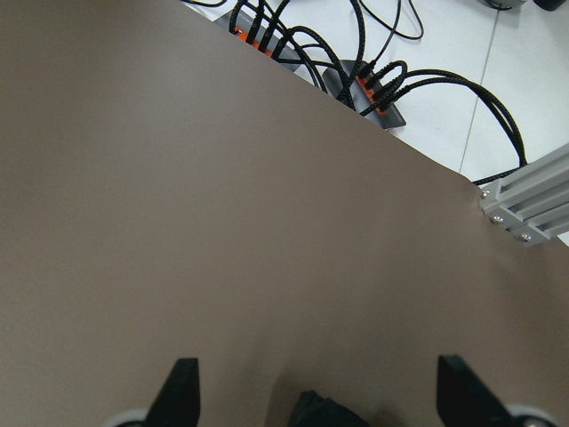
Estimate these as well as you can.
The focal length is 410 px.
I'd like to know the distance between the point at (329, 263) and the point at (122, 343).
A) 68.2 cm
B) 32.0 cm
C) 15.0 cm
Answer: C)
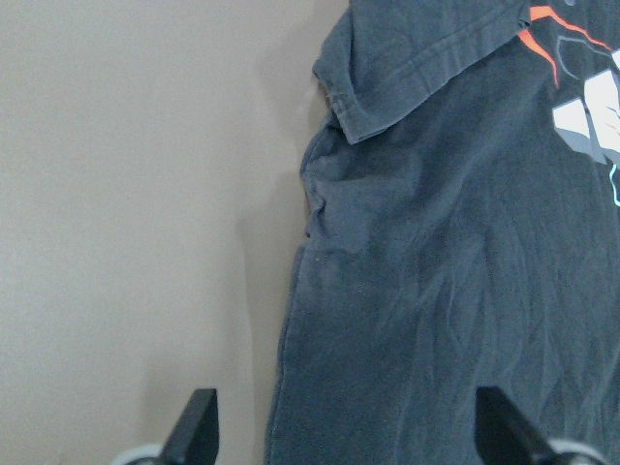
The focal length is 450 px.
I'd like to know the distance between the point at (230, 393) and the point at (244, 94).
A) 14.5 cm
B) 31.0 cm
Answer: A)
